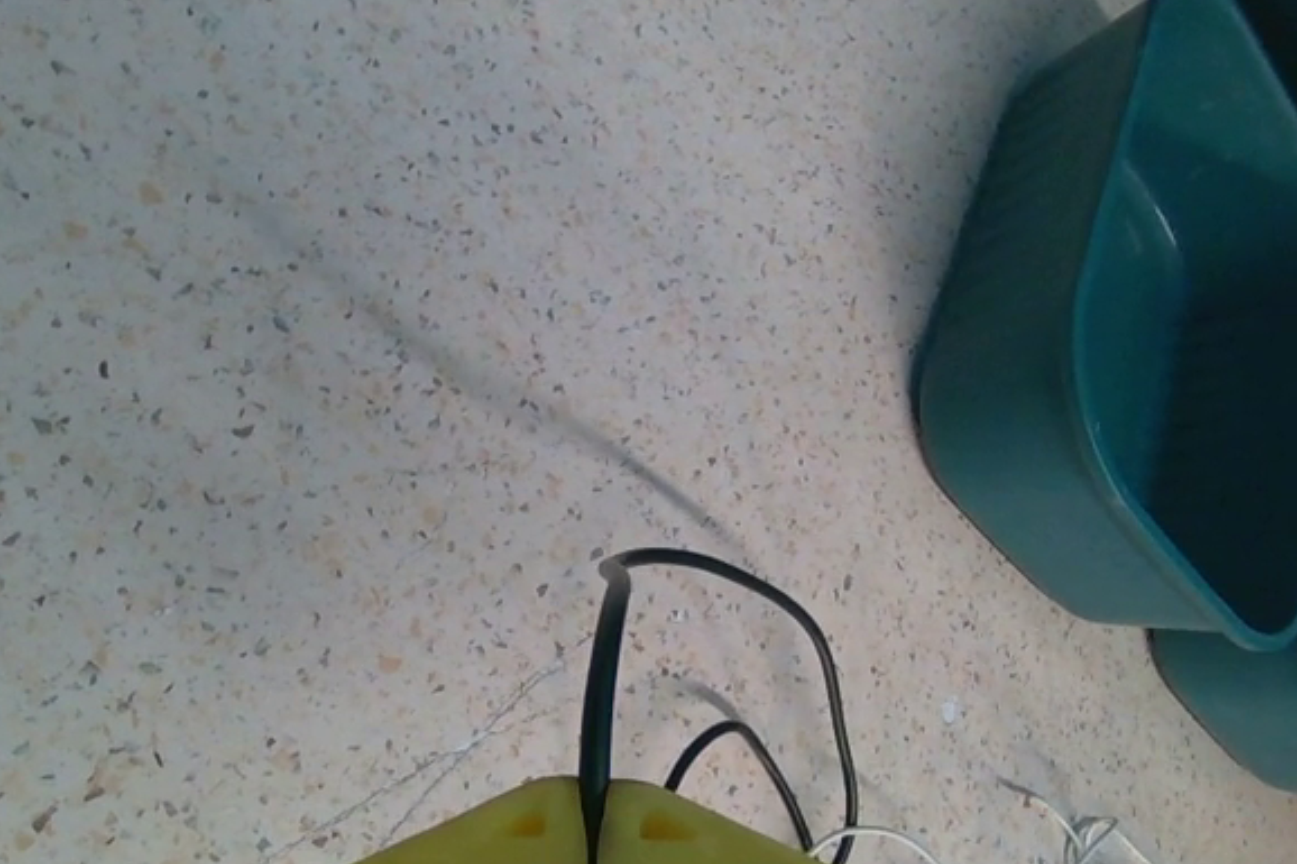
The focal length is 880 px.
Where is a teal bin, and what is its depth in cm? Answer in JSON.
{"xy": [1107, 366], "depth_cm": 37.7}
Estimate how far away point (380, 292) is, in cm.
20.6
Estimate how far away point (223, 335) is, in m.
0.185
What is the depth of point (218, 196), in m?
0.189
